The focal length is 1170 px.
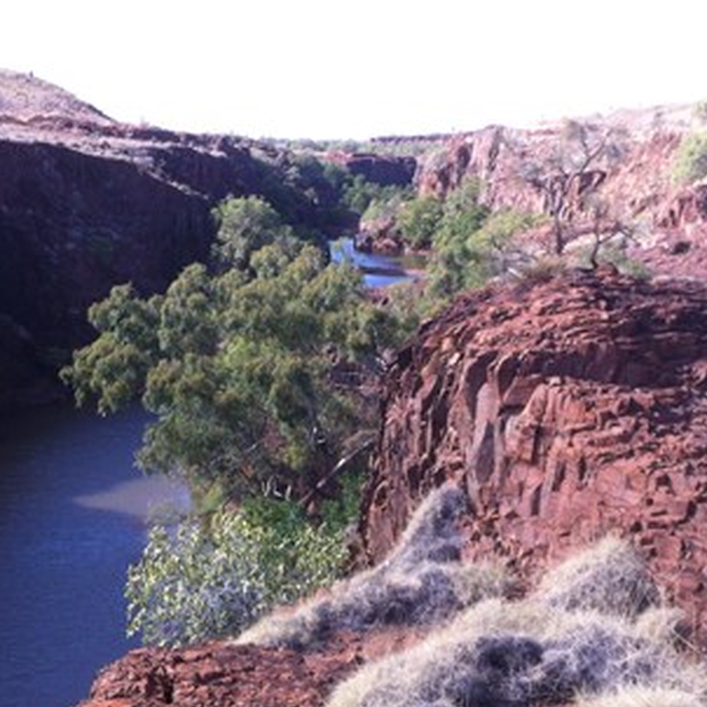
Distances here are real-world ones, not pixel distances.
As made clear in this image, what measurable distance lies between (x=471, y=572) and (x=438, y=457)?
2.26 m

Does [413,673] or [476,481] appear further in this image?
[476,481]

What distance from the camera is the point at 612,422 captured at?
37.2 ft

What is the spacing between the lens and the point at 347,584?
472 inches

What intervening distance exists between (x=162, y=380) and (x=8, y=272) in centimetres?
2308

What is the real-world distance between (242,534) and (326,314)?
5.14m

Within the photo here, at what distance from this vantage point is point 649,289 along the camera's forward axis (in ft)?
45.3

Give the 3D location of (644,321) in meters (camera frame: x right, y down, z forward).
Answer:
(3.12, -0.33, 12.67)

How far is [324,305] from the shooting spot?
20.4 metres

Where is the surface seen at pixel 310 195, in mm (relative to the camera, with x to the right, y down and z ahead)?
(-2686, -9701, 72916)

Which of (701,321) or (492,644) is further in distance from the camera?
(701,321)

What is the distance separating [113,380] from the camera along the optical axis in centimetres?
2098

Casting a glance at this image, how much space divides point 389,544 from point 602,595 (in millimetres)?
5100

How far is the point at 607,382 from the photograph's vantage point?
12.0 meters

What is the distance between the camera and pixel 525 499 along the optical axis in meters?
11.7

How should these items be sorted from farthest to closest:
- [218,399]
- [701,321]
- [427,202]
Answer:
[427,202], [218,399], [701,321]

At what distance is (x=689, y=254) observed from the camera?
77.3ft

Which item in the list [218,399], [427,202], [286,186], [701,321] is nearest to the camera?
[701,321]

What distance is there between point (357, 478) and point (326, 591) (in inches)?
259

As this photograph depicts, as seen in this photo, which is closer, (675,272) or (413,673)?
(413,673)

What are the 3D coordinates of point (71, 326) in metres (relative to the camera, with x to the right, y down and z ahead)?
(-9.63, -0.91, 39.89)

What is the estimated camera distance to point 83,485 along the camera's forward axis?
2649 cm

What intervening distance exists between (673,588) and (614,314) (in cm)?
383
